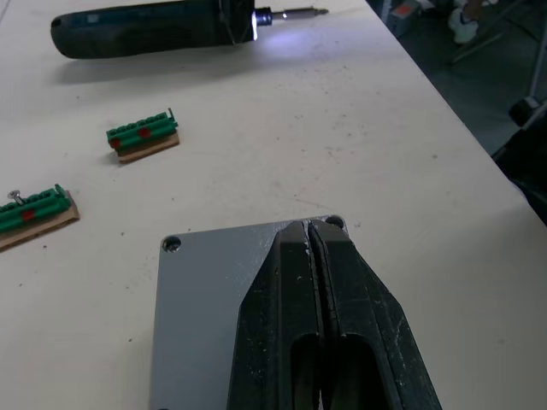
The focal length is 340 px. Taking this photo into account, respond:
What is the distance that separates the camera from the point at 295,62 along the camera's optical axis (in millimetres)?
302

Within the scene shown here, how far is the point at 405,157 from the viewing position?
0.23 meters

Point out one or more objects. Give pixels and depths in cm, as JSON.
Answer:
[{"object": "lid", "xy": [206, 291], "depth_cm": 12.3}]

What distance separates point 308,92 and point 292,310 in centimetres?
24.6

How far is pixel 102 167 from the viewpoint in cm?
23.8

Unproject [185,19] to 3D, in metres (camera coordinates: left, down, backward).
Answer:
(0.075, -0.154, -0.279)

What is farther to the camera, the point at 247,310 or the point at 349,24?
the point at 349,24

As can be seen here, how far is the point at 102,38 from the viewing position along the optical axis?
286mm

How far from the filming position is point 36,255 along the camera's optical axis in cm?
20.0

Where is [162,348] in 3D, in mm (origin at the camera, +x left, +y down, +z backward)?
(39, 50, -115)

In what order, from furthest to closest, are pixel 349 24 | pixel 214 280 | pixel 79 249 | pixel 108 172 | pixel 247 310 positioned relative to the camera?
pixel 349 24
pixel 108 172
pixel 79 249
pixel 214 280
pixel 247 310

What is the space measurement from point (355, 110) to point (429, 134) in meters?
0.06

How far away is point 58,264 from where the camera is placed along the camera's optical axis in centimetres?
19.7

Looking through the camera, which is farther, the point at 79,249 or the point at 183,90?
the point at 183,90

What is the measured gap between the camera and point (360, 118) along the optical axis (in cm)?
25.9

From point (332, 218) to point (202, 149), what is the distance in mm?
146

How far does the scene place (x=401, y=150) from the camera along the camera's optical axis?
0.782ft
